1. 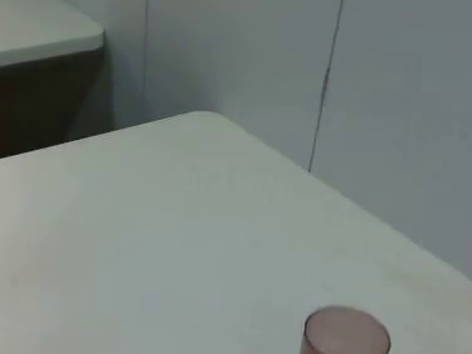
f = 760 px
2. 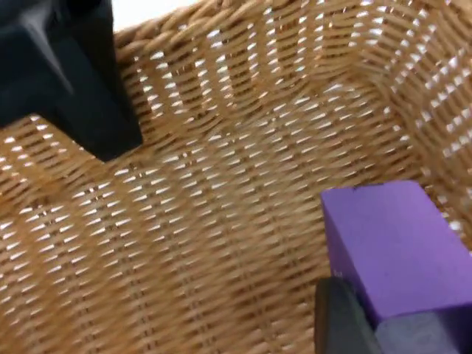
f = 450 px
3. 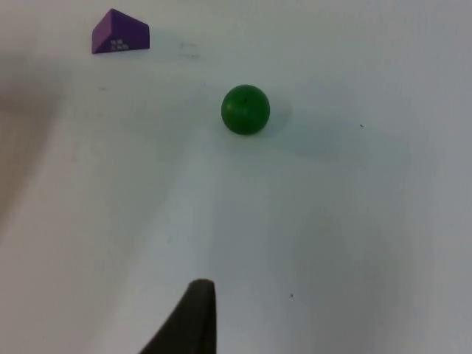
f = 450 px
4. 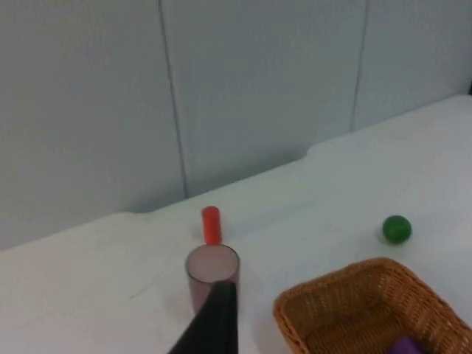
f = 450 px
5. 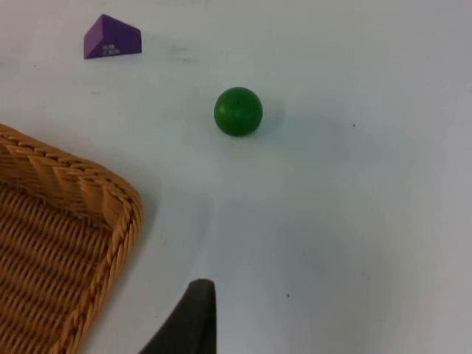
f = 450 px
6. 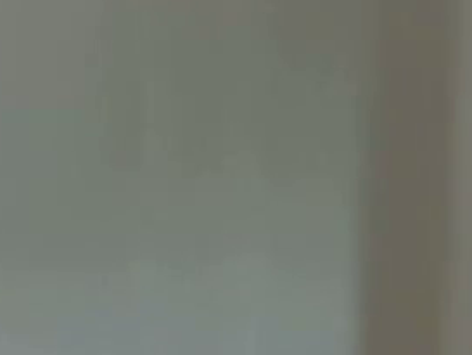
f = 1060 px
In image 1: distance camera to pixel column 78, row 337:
70.8 cm
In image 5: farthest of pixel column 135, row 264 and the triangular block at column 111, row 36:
The triangular block at column 111, row 36
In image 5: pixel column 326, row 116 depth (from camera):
42.5 cm
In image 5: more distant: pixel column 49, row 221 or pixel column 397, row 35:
Pixel column 397, row 35
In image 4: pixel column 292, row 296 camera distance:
57.0 cm
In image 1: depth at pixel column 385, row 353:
59.1 cm
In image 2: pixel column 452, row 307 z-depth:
10.5 cm
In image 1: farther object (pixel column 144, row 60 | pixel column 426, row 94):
Pixel column 144, row 60
